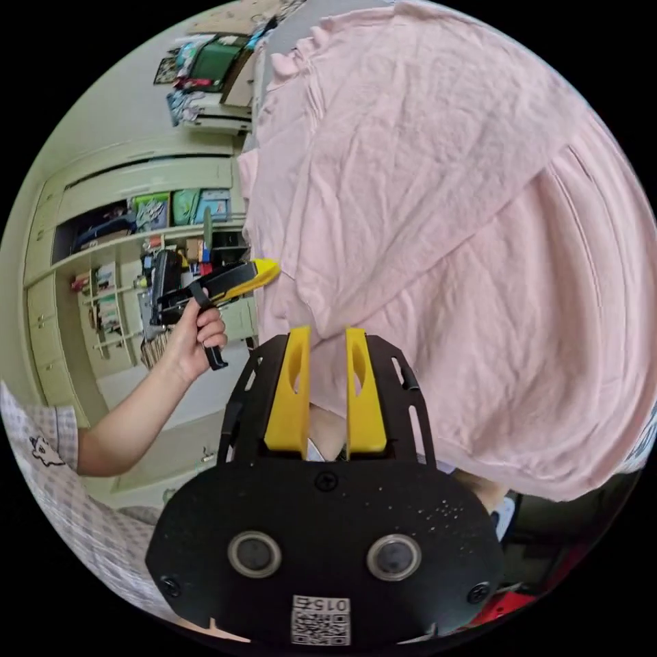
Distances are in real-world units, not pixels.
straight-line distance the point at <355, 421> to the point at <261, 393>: 0.040 m.
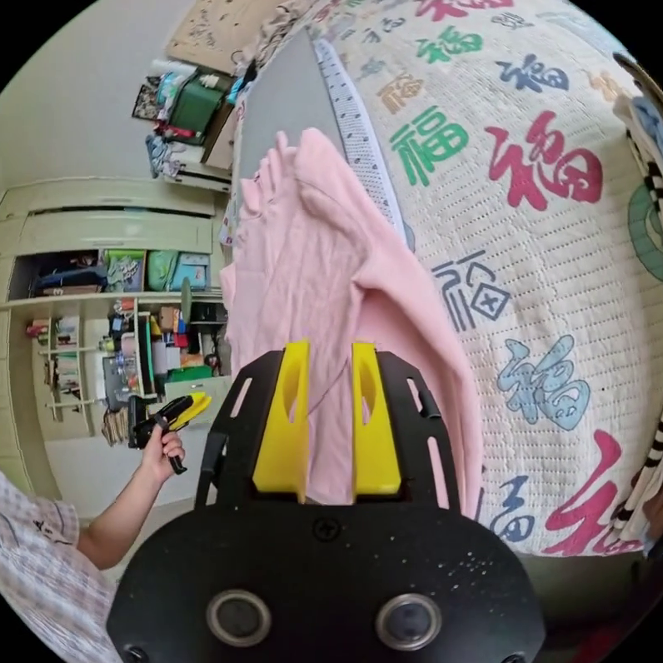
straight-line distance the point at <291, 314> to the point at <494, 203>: 0.300 m.
